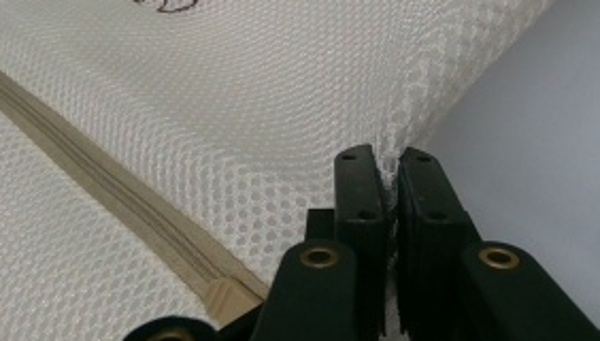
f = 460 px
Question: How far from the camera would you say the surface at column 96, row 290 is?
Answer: ~139 mm

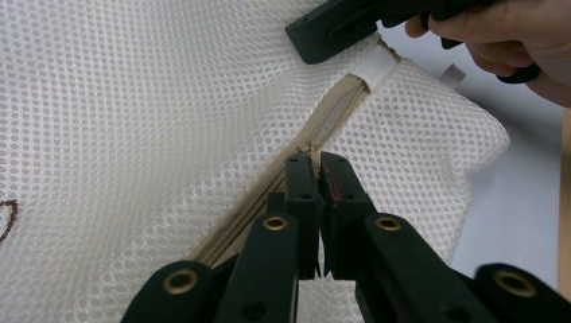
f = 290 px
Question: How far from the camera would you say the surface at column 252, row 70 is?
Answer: ~166 mm

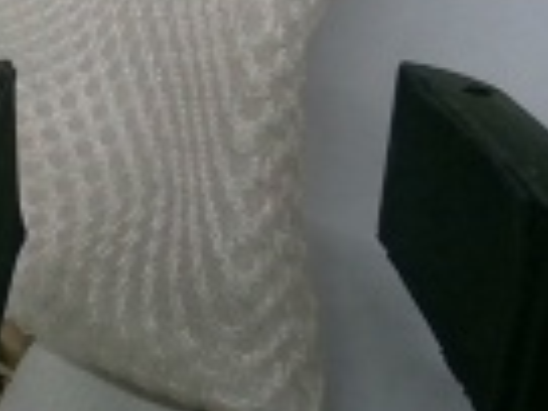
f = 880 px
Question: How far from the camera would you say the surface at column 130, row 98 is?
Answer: ~122 mm

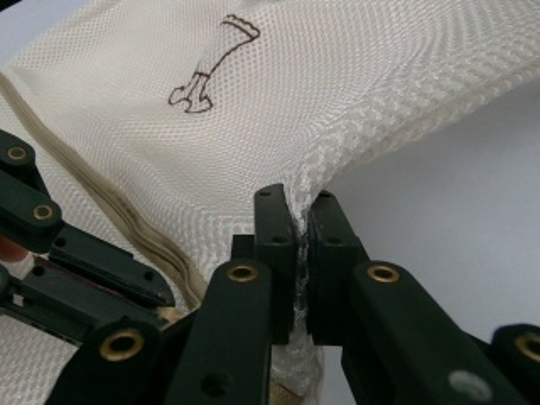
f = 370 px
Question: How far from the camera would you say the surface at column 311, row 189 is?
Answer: ~99 mm

